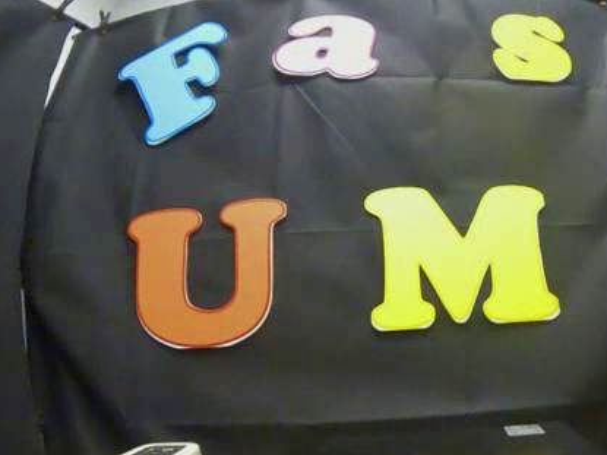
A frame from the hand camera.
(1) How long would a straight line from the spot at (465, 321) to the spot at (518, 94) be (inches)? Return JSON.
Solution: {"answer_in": 22.0}
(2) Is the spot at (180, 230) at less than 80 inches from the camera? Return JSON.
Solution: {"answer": true}
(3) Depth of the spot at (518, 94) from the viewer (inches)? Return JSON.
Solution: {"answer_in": 35.0}
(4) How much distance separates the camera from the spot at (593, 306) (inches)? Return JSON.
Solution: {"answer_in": 28.0}
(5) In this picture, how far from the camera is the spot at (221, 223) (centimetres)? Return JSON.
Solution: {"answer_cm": 90.2}
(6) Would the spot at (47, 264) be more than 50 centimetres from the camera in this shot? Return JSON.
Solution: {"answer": true}
